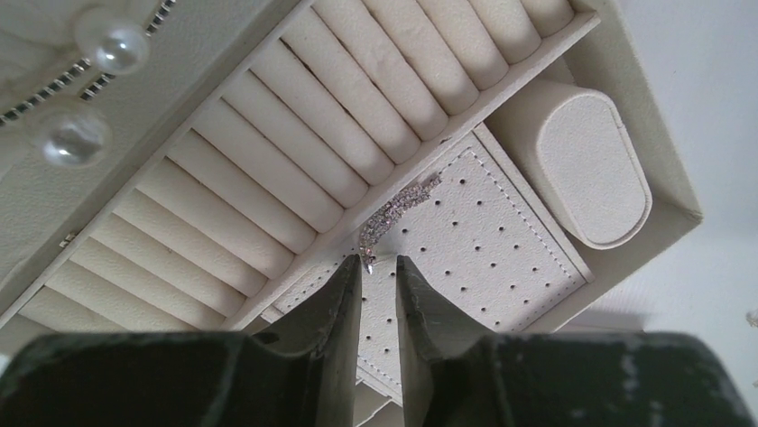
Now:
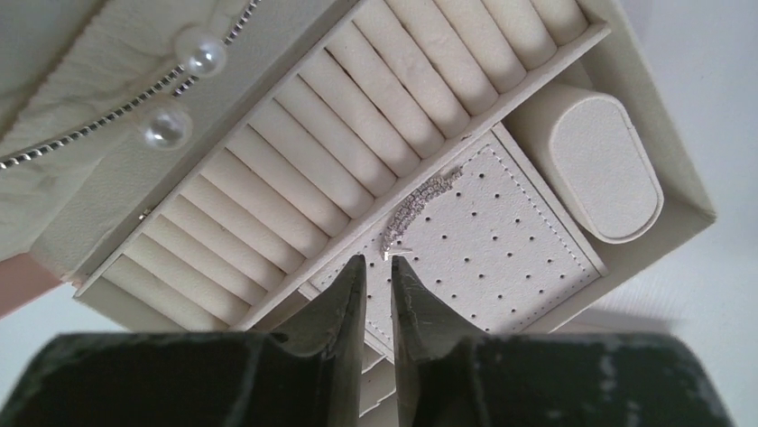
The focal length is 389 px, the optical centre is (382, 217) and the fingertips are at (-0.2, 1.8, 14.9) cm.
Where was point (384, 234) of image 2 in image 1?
[357, 249]
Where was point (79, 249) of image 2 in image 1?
out of view
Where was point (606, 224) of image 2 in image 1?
[594, 229]
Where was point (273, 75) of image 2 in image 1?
[219, 71]
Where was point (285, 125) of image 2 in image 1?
[237, 129]
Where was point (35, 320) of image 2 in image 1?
out of view
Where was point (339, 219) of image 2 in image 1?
[305, 235]
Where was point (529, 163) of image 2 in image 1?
[513, 167]
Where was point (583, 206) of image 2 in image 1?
[571, 211]
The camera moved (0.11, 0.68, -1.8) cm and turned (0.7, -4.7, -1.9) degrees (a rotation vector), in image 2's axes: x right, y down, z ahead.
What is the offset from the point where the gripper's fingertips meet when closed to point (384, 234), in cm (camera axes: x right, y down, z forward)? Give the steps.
Same point in image 1: (357, 249)
Lens distortion: small
With the camera's turn undone = (357, 249) rotated by (-0.7, 4.7, 1.9) degrees = (388, 253)
Parallax in y = 253 - 234 = 19 px
Pixels from centre = 253 - 217 = 36 px
Depth = (focal length * move down - pixels from centre * move ahead) / parallax = (389 * 0.68 - 36 * (-1.8)) / 19 = (264.52 - (-64.8)) / 19 = 329.32 / 19 = 17.3 cm
Right of the camera = (x - centre x) * depth / focal length = (384 - 382) * 17.3 / 389 = 0.1 cm
Down from the camera = (y - centre y) * depth / focal length = (234 - 217) * 17.3 / 389 = 0.8 cm
Offset = (right, down, depth) - fingertips = (0.1, 0.8, 17.3) - (-0.2, 1.8, 14.9) = (0.3, -1.0, 2.4) cm
If I closed now, would that point be between the fingertips? no
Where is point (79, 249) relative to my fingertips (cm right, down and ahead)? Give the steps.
Same point in image 1: out of view, so can't triangulate
Estimated depth: about 15.2 cm
Right of the camera: about -12.0 cm
Down from the camera: about 1.3 cm
Offset = (right, down, depth) - fingertips = (-12.0, 1.3, 15.2) - (-0.2, 1.8, 14.9) = (-11.8, -0.5, 0.3) cm
If I closed now, would that point be between the fingertips? no
